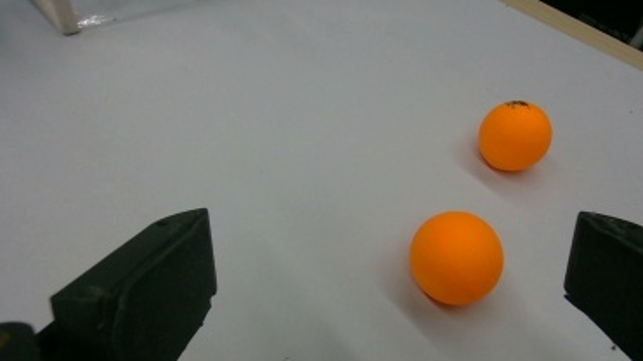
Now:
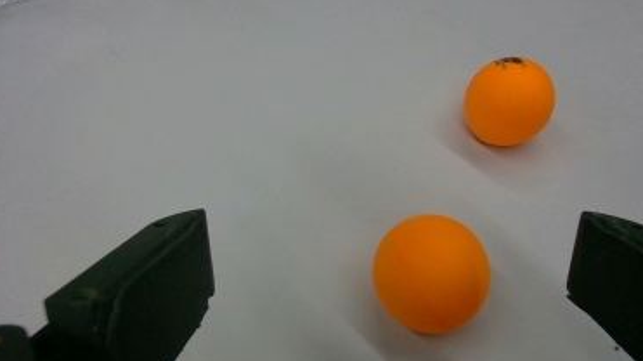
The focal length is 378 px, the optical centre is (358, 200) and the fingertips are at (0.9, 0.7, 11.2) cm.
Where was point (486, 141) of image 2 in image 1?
[495, 166]
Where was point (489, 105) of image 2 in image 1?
[500, 137]
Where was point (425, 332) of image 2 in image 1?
[451, 303]
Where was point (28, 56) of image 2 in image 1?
[113, 68]
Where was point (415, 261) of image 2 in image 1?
[447, 243]
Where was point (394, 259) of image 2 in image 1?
[429, 242]
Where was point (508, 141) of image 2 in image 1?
[514, 166]
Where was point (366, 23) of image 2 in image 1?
[395, 66]
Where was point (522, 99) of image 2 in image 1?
[526, 134]
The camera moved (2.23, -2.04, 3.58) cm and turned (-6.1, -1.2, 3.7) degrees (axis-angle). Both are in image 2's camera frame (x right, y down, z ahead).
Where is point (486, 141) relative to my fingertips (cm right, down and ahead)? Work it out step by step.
In image 1: (495, 166)
Lens distortion: small
Without the rotation = (495, 166) rotated by (6.1, 1.2, -3.7) degrees = (503, 115)
Parallax in y = 115 - 141 = -26 px
Pixels from centre = 115 - 200 = -85 px
Depth = (focal length * move down - pixels from centre * move ahead) / parallax = (378 * (-2.04) - (-85) * 3.58) / (-26) = (-771.12 - (-304.3)) / (-26) = -466.82 / (-26) = 18.0 cm
Right of the camera = (x - centre x) * depth / focal length = (486 - 358) * 18.0 / 378 = 6.1 cm
Down from the camera = (y - centre y) * depth / focal length = (141 - 200) * 18.0 / 378 = -2.8 cm
From the fingertips = (right, down, depth) - fingertips = (6.1, -2.8, 18.0) - (0.9, 0.7, 11.2) = (5.2, -3.5, 6.8) cm
Is that point where the fingertips would close? no
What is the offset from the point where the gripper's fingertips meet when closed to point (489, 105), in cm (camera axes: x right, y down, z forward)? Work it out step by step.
In image 1: (500, 137)
Lens distortion: small
Without the rotation = (500, 137) rotated by (6.1, 1.2, -3.7) degrees = (507, 84)
Parallax in y = 84 - 105 = -21 px
Pixels from centre = 84 - 200 = -116 px
Depth = (focal length * move down - pixels from centre * move ahead) / parallax = (378 * (-2.04) - (-116) * 3.58) / (-21) = (-771.12 - (-415.28)) / (-21) = -355.84 / (-21) = 16.9 cm
Right of the camera = (x - centre x) * depth / focal length = (489 - 358) * 16.9 / 378 = 5.9 cm
Down from the camera = (y - centre y) * depth / focal length = (105 - 200) * 16.9 / 378 = -4.2 cm
From the fingertips = (right, down, depth) - fingertips = (5.9, -4.2, 16.9) - (0.9, 0.7, 11.2) = (5.0, -4.9, 5.7) cm
Is that point where the fingertips would close? no
